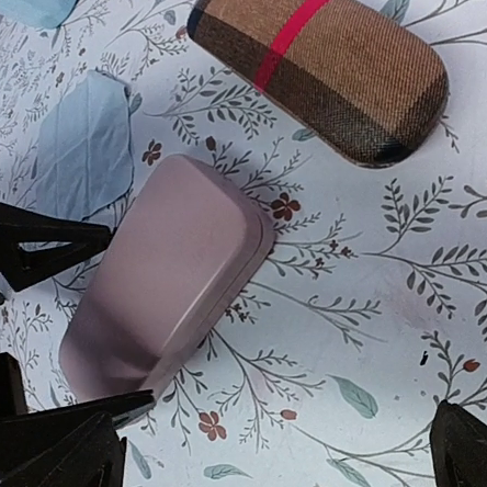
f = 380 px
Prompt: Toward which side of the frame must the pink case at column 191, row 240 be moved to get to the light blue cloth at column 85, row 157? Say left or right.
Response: Left.

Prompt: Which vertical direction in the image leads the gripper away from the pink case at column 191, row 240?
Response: Down.

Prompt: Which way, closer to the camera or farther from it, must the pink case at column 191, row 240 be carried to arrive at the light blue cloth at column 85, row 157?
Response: Farther.

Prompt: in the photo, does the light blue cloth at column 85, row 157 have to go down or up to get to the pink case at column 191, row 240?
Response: Down.

